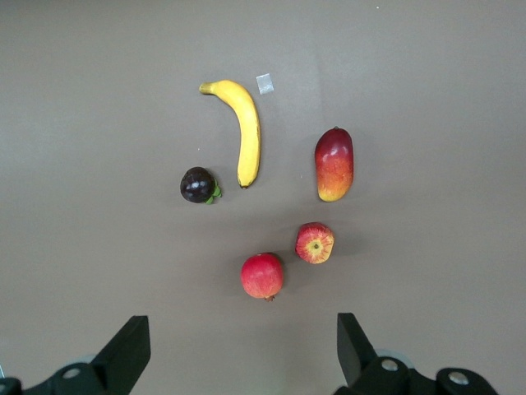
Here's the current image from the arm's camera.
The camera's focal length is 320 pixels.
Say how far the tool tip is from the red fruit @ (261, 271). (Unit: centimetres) About 38.9 centimetres.
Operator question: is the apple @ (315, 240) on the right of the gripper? Yes
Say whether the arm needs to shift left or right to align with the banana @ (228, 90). It's left for the banana @ (228, 90).
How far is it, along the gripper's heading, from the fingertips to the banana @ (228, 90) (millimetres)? 380 millimetres.
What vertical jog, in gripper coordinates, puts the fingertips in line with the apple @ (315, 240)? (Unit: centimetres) The up/down move of the end effector in its own frame that lines it up with the apple @ (315, 240) is 3.6 centimetres down.
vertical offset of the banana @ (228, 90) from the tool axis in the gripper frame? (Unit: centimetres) The up/down move of the end effector in its own frame that lines it up with the banana @ (228, 90) is 21.1 centimetres up.
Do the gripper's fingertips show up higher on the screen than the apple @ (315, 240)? No.
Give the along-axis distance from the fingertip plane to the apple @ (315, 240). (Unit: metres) Looks like 0.365 metres.
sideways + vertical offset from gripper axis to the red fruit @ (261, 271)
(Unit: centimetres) Move the gripper 0.3 centimetres to the right and 9.3 centimetres down.
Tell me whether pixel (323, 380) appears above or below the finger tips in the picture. In the picture, pixel (323, 380) is below the finger tips.
